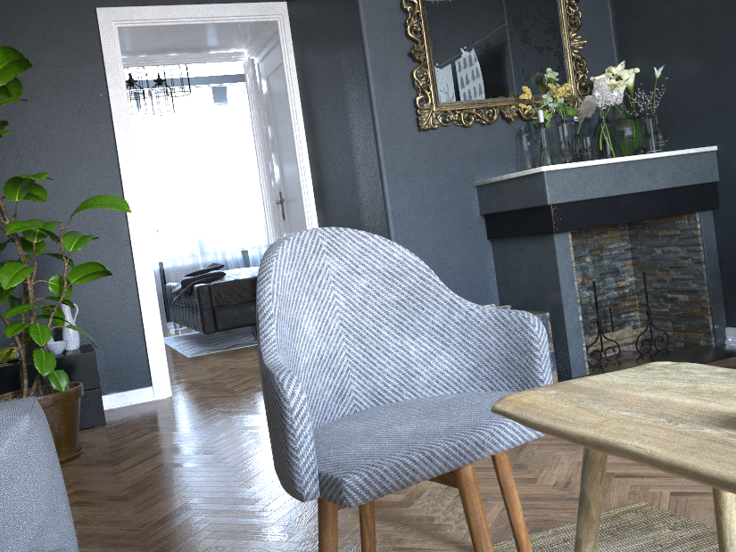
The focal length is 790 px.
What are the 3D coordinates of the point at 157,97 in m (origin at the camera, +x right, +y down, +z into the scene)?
(-2.09, -1.77, 7.76)

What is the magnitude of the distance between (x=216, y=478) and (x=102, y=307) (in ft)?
6.67

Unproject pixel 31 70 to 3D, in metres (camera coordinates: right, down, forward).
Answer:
(-1.88, -1.15, 4.35)

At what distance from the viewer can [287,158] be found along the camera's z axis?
5420 mm

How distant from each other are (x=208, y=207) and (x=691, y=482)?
25.2 ft

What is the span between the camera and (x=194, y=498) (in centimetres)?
259

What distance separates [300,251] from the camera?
1685 millimetres

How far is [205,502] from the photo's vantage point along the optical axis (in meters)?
2.54

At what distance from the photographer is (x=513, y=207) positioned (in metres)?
3.80

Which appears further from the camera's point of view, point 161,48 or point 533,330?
point 161,48

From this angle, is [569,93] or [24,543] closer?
[24,543]

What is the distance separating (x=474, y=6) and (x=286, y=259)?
2868 mm

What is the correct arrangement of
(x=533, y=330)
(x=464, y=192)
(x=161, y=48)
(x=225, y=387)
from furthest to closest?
1. (x=161, y=48)
2. (x=225, y=387)
3. (x=464, y=192)
4. (x=533, y=330)

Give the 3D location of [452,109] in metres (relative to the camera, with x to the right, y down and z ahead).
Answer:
(0.43, -0.84, 4.00)

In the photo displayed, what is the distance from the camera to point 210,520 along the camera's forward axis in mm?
2361

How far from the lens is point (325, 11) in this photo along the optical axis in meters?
4.27

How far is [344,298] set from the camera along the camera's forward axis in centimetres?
173

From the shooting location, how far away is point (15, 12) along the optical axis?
14.2 ft

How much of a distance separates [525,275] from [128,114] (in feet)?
7.98

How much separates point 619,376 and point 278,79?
462 cm

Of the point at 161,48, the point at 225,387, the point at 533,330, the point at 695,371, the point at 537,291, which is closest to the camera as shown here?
the point at 695,371

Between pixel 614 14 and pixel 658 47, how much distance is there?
399 mm

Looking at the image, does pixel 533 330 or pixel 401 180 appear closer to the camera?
pixel 533 330
